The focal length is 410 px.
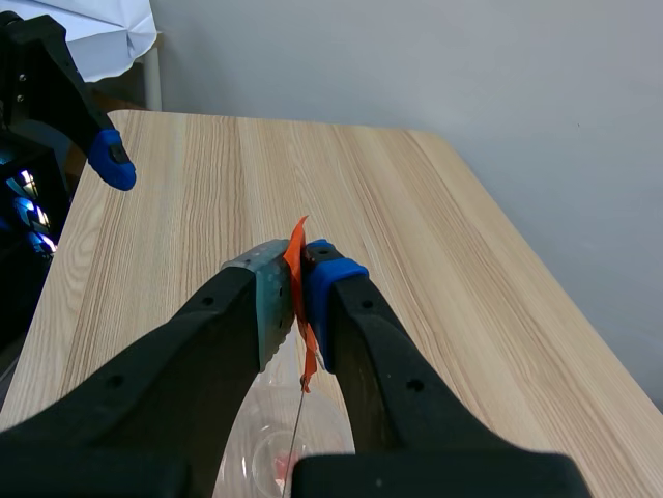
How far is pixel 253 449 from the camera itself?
318 mm

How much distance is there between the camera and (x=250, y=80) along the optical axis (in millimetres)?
844

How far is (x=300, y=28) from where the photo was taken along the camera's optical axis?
74.5 cm

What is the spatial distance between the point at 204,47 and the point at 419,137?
0.48 meters

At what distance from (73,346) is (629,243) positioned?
907mm

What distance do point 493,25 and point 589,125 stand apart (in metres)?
0.23

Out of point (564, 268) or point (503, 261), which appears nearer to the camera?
point (503, 261)

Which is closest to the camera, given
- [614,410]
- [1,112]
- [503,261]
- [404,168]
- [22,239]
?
[1,112]

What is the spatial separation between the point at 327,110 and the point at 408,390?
32.23 inches

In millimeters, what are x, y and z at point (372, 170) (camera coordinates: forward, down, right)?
(643, -120, 54)

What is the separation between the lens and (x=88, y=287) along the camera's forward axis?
0.39 metres

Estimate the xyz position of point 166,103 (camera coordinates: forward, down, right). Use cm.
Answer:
(95.4, -34.0, -40.8)

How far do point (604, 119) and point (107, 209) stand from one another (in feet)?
2.49

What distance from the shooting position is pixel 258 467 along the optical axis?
1.014 ft

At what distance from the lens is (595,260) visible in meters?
0.82

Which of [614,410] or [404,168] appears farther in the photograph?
[404,168]

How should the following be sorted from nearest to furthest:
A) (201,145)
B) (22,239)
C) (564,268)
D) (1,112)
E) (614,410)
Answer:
(1,112) → (614,410) → (201,145) → (564,268) → (22,239)

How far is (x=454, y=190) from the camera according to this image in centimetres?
65.2

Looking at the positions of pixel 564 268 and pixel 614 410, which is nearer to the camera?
pixel 614 410

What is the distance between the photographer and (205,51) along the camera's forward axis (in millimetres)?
839

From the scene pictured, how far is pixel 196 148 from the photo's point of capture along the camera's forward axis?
59.1cm

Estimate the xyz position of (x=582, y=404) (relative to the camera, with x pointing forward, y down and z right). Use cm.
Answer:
(41.0, 16.1, 25.0)

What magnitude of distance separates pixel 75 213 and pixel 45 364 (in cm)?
19.1
